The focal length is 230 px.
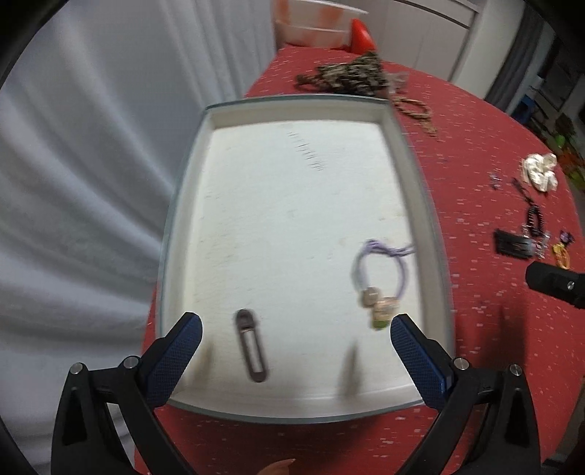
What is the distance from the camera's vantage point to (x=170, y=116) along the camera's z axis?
1.128 feet

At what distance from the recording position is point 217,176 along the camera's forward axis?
21.0 centimetres

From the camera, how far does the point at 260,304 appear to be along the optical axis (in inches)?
6.66

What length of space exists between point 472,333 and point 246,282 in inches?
8.41

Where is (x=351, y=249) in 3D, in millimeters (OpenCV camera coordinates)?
(46, 0, 180)

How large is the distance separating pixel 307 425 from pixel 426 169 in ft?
0.906

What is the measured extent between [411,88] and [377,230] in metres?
0.299

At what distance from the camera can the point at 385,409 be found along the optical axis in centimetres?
11.3

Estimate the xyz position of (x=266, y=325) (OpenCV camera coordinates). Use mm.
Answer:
(-21, 57, 164)

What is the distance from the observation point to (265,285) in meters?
0.174

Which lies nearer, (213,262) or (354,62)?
(213,262)

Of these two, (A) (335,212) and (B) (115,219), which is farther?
(B) (115,219)

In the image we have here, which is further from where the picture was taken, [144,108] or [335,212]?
[144,108]

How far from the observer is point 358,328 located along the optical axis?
0.161 metres

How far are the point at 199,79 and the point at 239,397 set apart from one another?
0.571 metres

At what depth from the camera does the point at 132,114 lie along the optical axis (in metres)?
0.252

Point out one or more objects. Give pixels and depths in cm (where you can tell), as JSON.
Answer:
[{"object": "dark hair clip", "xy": [252, 344], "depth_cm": 16.0}, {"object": "white tray", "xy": [417, 175], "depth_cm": 17.2}, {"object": "grey curtain", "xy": [91, 182]}]

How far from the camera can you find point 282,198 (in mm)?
197
